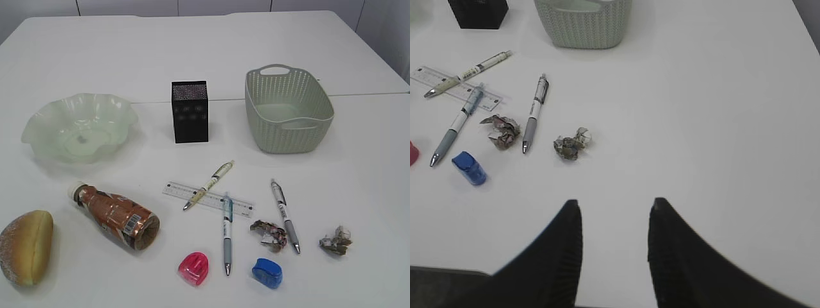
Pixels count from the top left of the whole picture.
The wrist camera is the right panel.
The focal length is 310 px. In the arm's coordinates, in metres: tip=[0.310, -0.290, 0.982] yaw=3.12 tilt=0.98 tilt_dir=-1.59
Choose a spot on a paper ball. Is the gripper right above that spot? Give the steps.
Paper ball: at (573, 144)
Where the gripper would land: (612, 287)
Gap right in the image: about -0.046 m
Gap up in the image: about 0.162 m
Image right, in the arm's axes = (cos(yaw), sin(yaw)) = (cos(3.12), sin(3.12)) = (-1.000, 0.022)
Image up, in the arm's axes = (-sin(yaw), cos(yaw)) = (-0.022, -1.000)
Move = gap right * image right + gap up * image up = -0.046 * (-1.000, 0.022) + 0.162 * (-0.022, -1.000) = (0.042, -0.163) m
Target = tip + move = (0.310, -0.290) + (0.042, -0.163) = (0.352, -0.453) m
Distance to move = sqrt(0.042^2 + (-0.163)^2) = 0.168 m
Lined up (within 0.02 m)? 0.168 >= 0.02, so no
